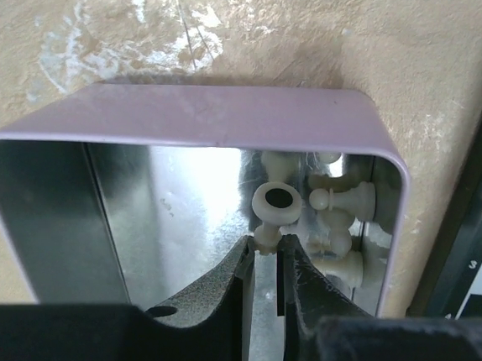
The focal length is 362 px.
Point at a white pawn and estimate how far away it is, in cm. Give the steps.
Location: (276, 204)
Edges: (276, 181), (276, 248)
Size in the image = 248 - 181 = 67 px
True size ≈ 2.4 cm
Depth = focal length × true size / size in the image = 362 × 2.4 / 67 = 13.0 cm
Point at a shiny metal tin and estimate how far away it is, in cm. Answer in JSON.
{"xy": [183, 116], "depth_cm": 10.0}
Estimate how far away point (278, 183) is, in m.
0.134
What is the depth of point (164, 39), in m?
0.123
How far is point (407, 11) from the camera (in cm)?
11.5
